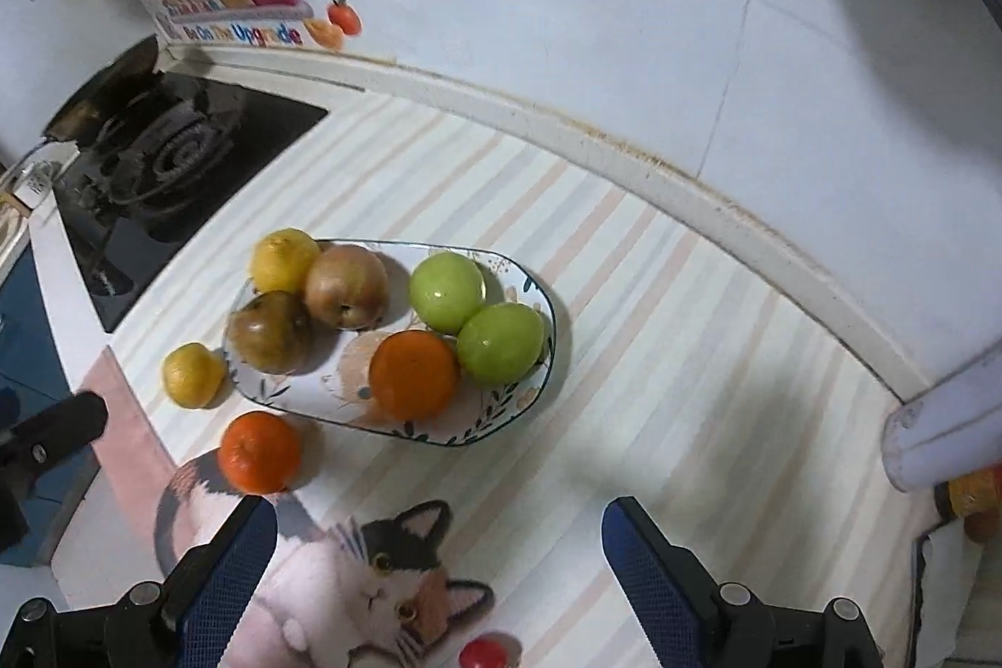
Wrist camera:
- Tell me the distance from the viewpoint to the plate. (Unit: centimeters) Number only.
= 34.7
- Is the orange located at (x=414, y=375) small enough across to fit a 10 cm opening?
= yes
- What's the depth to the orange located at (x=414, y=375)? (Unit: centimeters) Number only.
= 28.9
